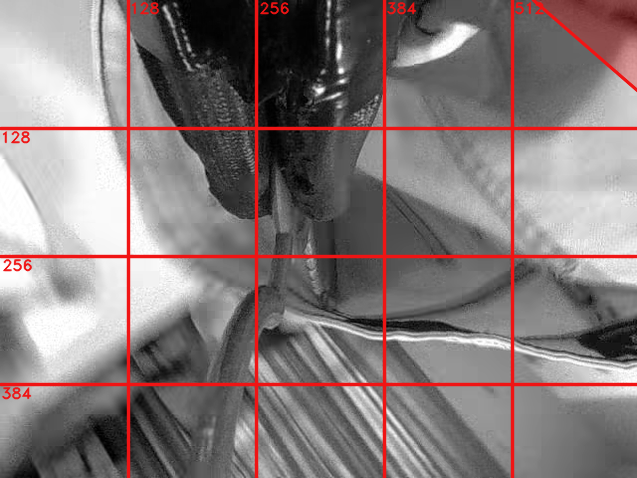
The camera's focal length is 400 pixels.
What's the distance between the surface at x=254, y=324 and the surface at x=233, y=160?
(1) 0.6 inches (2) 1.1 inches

2

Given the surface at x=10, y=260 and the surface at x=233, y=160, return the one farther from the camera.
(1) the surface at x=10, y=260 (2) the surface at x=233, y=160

1

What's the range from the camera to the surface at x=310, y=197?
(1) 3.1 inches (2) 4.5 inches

1

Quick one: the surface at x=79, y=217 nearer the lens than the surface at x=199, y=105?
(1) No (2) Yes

1

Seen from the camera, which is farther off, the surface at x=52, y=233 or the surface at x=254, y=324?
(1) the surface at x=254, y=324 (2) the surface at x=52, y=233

2

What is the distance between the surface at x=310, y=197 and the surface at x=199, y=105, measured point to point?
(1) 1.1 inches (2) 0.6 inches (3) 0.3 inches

1

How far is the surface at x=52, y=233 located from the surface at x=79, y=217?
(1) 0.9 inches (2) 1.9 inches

1

